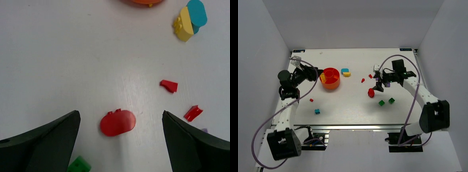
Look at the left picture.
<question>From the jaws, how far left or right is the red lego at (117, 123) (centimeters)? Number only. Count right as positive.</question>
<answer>-1.0</answer>
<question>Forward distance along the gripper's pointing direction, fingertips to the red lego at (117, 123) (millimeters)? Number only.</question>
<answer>54</answer>
